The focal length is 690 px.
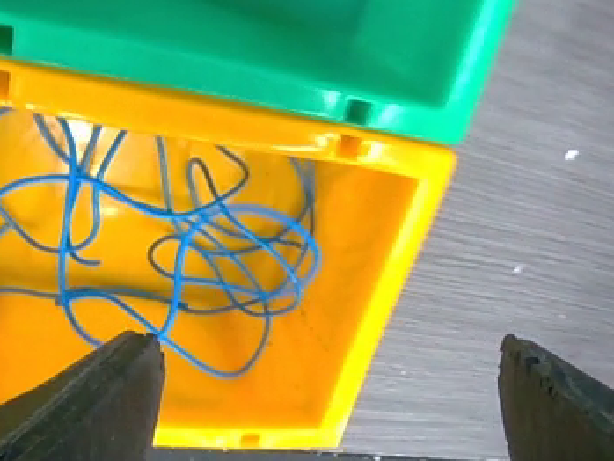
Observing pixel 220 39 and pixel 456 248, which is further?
pixel 456 248

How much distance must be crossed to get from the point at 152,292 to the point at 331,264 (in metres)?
0.080

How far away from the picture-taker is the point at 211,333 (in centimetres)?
27.7

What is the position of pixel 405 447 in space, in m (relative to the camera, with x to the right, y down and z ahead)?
(0.055, 0.122, 0.380)

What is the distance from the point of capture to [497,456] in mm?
407

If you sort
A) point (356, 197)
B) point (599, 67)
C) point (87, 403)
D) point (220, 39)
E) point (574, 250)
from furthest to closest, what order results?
1. point (574, 250)
2. point (599, 67)
3. point (356, 197)
4. point (220, 39)
5. point (87, 403)

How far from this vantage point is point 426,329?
0.341m

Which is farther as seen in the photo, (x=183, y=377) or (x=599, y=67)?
(x=599, y=67)

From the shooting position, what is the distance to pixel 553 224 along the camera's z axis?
0.331m

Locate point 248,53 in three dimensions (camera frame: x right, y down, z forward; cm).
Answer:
(-1.5, -4.6, 18.6)

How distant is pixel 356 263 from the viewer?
0.763 feet

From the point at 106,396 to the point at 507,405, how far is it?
0.079 m

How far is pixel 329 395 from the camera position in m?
0.238

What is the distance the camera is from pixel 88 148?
0.250 metres

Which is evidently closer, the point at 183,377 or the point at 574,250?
the point at 183,377

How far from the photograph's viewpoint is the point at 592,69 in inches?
11.59

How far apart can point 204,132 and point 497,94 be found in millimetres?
156

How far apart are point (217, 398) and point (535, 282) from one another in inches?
7.24

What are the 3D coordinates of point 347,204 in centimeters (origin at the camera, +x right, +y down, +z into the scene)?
(1.5, -0.9, 24.5)

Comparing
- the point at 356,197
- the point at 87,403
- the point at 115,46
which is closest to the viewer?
the point at 87,403

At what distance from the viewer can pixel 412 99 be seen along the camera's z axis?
194 mm

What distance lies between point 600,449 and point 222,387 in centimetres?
17.7

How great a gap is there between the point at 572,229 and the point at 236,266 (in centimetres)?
16.8
